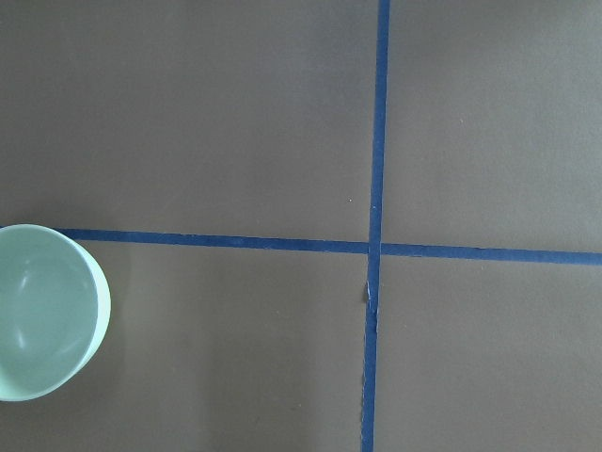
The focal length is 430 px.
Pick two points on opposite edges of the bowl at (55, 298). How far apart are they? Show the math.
Actual size ≈ 12.2 cm
Edges: (55, 231), (55, 389)
Size in pixels = 389 − 231 = 158 px
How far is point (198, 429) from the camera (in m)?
0.371
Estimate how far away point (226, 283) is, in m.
0.384
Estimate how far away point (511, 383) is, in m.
0.356
